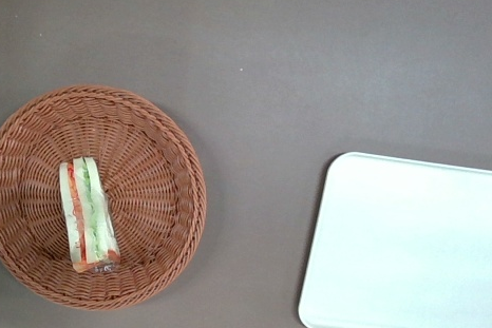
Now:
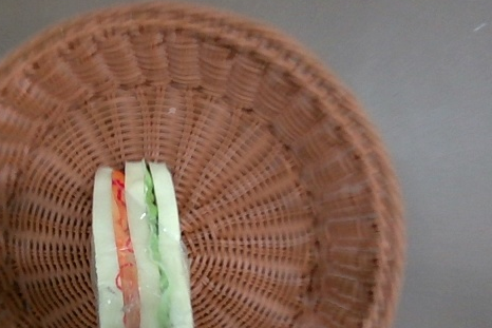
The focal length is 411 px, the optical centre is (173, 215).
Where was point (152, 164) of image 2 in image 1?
[86, 158]
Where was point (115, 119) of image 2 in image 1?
[66, 137]
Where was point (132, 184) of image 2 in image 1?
[77, 169]
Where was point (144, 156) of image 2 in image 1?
[82, 154]
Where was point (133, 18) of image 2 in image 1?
[65, 94]
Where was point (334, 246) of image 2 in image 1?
[181, 187]
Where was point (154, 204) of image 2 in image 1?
[88, 177]
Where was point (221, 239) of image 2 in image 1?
[126, 191]
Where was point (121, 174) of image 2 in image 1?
[72, 165]
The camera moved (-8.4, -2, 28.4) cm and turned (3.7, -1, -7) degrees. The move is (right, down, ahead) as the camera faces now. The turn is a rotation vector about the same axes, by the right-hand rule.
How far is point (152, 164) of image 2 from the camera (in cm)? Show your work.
In image 1: (86, 158)
Lens distortion: small
Corrected for the turn = (86, 158) rotated by (-3.7, 1, 7) degrees = (100, 175)
Shift in x = 100 - 152 = -52 px
Pixels from centre = 100 - 173 = -73 px
Depth = (focal length * move right - pixels from centre * move ahead) / shift = (411 * (-8.4) - (-73) * 28.4) / (-52) = (-3452.4 - (-2073.2)) / (-52) = -1379.2 / (-52) = 26.5 cm
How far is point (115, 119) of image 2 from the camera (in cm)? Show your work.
In image 1: (66, 137)
Lens distortion: small
Corrected for the turn = (66, 137) rotated by (-3.7, 1, 7) degrees = (83, 153)
Shift in y = 153 - 119 = 34 px
Pixels from centre = 153 - 215 = -62 px
Depth = (focal length * move down - pixels from centre * move ahead) / shift = (411 * (-2) - (-62) * 28.4) / 34 = (-822 - (-1760.8)) / 34 = 938.8 / 34 = 27.6 cm
